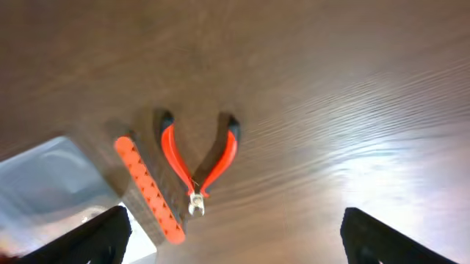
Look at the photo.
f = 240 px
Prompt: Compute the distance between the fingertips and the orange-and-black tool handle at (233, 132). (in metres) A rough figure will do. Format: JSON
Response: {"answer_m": 0.12}

